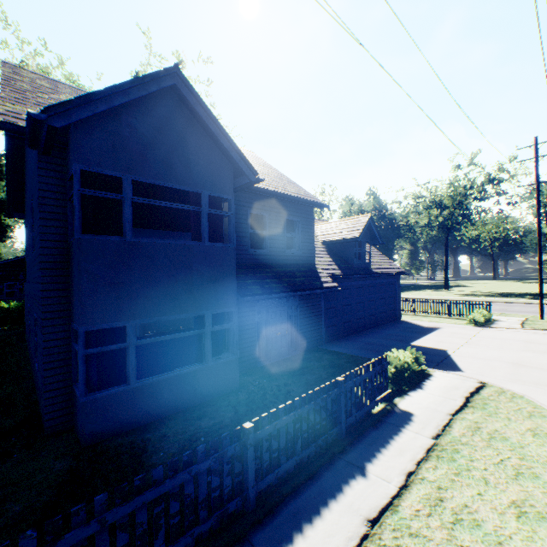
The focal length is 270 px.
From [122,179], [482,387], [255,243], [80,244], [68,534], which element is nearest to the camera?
[68,534]

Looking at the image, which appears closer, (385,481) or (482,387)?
(385,481)

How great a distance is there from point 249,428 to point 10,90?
10.6 meters

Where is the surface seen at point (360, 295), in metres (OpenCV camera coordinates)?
(5.15, 1.29, 16.25)

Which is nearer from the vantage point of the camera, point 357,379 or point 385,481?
point 385,481

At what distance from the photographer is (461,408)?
682 cm

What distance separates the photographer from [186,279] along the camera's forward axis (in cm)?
753

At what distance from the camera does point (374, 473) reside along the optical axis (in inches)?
186

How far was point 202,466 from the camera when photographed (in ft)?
11.9

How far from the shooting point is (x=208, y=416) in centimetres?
698

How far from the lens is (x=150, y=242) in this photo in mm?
6895

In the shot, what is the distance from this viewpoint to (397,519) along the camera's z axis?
3.83 m

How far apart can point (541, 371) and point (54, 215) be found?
15230 millimetres

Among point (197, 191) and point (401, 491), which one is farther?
point (197, 191)

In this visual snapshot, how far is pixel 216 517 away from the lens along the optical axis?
12.3 feet

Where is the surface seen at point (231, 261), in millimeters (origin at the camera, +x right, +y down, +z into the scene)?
(-1323, -388, 8555)

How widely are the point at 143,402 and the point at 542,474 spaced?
796cm

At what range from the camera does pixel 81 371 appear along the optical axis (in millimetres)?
5844

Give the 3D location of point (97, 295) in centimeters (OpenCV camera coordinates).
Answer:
(-392, 48, 607)

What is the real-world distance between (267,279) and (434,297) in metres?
30.9

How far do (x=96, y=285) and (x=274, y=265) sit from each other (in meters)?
6.63

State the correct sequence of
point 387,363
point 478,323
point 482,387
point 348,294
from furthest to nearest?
1. point 478,323
2. point 348,294
3. point 482,387
4. point 387,363

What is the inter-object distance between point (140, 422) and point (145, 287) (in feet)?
10.7
